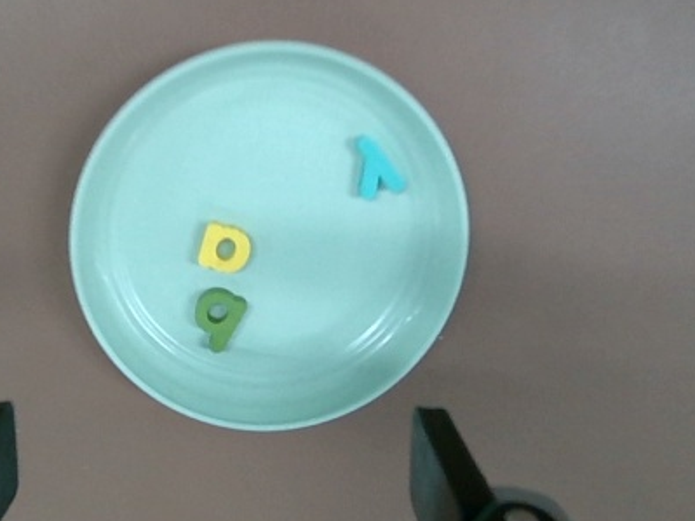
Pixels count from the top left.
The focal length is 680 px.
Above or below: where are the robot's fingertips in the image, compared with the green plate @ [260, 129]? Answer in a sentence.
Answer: In the image, the robot's fingertips are below the green plate @ [260, 129].
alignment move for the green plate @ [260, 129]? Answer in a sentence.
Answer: Shift it 11 mm right and 62 mm up.
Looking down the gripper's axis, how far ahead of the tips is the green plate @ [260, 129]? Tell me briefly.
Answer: Roughly 190 mm.
